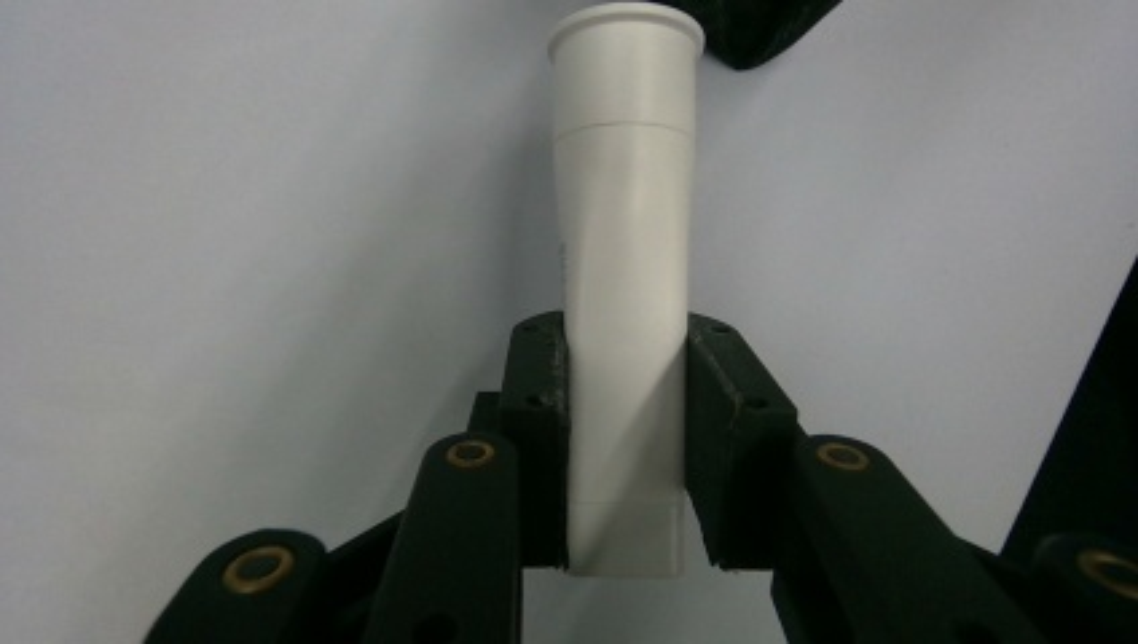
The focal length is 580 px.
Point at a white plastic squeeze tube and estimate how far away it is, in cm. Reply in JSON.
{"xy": [624, 253], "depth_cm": 9.2}
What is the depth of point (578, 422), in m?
0.10
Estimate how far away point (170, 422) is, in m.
0.13
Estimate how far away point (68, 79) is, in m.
0.14
